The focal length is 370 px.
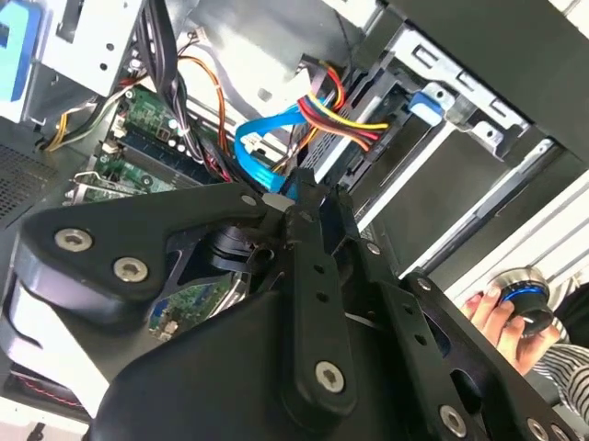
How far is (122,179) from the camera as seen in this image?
14.21 inches

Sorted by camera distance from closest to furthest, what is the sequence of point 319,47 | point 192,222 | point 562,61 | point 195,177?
point 192,222 → point 562,61 → point 319,47 → point 195,177

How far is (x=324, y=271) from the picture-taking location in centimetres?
9.1

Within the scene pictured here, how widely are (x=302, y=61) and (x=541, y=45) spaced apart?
0.346 ft

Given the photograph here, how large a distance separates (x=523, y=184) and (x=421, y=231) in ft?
0.290

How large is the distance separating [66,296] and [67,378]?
17 millimetres

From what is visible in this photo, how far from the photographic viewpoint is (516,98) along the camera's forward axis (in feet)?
0.534

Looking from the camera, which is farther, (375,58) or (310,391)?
(375,58)

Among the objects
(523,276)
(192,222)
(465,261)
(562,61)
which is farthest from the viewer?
(523,276)

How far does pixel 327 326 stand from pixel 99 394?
42mm

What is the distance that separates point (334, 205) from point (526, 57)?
0.105 meters

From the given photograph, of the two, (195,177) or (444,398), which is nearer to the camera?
(444,398)

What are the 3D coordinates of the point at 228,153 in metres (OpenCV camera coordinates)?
(-0.052, -0.053, 0.298)

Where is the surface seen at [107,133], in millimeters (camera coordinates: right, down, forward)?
(-164, -75, 320)

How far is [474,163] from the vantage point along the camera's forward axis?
0.774ft

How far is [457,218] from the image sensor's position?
0.687 feet

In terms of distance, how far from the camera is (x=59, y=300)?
65mm

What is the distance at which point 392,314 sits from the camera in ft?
0.291

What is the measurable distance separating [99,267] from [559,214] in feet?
1.548

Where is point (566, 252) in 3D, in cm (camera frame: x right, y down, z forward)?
(32.5, 4.0, 42.9)

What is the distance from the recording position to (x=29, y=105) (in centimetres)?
18.4

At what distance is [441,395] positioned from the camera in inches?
2.74

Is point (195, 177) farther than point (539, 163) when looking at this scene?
Yes
